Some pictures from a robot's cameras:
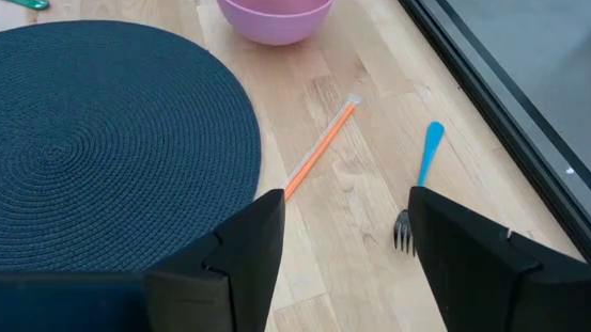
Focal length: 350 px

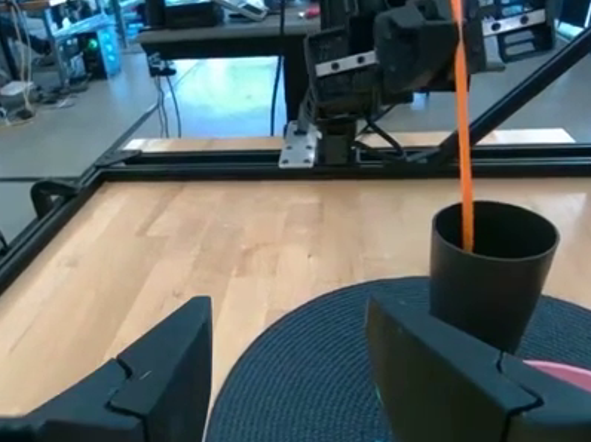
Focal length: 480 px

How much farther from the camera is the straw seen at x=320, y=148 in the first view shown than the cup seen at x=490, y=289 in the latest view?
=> 2.6 inches
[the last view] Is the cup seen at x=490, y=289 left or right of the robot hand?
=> Right
